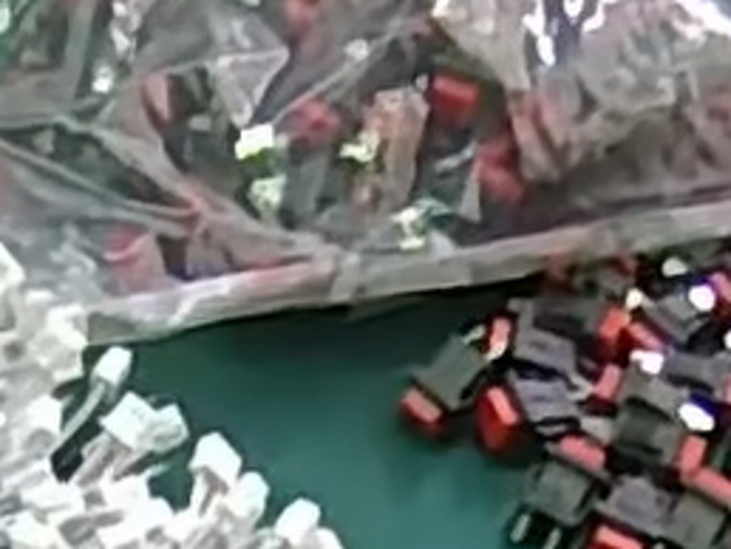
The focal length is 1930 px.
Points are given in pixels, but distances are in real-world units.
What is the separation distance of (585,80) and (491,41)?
2.3 cm

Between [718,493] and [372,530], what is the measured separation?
0.233 feet

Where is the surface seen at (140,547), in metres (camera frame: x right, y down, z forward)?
(-0.039, 0.048, 0.337)

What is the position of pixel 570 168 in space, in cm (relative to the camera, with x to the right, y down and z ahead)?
(4.4, -2.3, 41.6)

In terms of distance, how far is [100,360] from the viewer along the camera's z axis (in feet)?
1.252

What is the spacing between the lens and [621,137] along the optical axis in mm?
422

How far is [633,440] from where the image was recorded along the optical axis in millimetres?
402

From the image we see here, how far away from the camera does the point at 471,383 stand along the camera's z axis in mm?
402

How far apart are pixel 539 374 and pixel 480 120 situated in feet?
0.182

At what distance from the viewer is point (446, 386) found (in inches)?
15.78

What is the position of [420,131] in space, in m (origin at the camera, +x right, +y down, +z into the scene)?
(0.012, -0.030, 0.408)

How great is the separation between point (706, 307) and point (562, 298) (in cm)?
3.3

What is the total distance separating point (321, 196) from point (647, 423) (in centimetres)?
8.3

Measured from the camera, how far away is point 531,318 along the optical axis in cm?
42.1

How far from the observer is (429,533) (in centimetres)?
39.4

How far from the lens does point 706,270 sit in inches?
17.18

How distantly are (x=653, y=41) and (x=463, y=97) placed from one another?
0.159 ft

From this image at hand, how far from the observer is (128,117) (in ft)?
1.258
